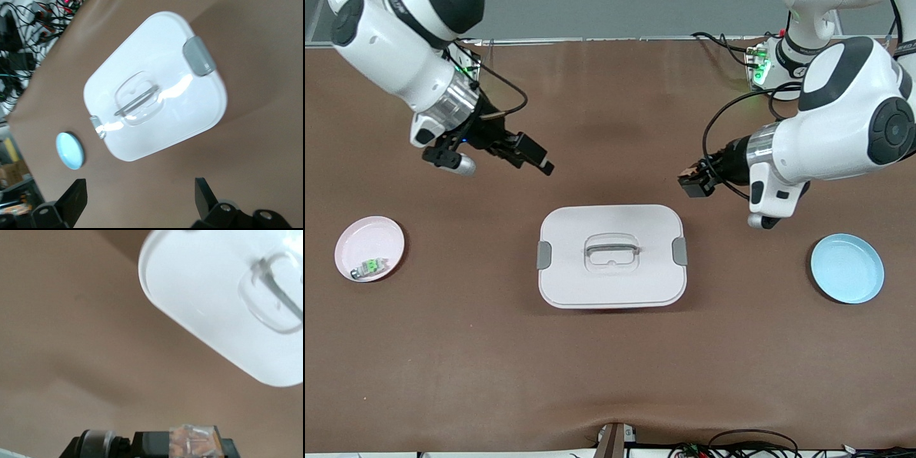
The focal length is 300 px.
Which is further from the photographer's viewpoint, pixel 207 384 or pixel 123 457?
pixel 207 384

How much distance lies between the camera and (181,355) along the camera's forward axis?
23.70 inches

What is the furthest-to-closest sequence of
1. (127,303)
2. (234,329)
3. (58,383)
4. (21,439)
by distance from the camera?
(21,439) → (58,383) → (127,303) → (234,329)

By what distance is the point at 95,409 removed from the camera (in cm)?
70.0

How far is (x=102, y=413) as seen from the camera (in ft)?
2.336

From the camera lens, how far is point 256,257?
314mm

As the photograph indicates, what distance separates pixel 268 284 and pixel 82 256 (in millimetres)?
280

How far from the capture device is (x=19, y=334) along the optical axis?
554 millimetres

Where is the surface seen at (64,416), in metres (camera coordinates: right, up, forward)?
(-0.204, -0.171, 0.712)

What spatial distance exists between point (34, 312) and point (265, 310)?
380 millimetres

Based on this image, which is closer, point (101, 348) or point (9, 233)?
point (9, 233)

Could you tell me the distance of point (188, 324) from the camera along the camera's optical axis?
368 millimetres

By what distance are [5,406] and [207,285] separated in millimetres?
558

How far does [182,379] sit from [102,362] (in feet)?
0.572

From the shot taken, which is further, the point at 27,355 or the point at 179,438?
the point at 27,355

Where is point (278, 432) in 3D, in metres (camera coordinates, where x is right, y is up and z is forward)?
(0.355, -0.246, 0.804)

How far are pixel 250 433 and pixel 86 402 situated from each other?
1.470 ft

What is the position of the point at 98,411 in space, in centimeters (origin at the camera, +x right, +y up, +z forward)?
(-12.4, -15.8, 70.5)

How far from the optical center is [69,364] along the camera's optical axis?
607mm

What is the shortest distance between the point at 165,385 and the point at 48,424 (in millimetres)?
304

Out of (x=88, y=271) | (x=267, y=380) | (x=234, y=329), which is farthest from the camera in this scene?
(x=88, y=271)

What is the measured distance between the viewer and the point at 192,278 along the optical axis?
0.326m

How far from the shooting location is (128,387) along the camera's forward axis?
0.656 metres
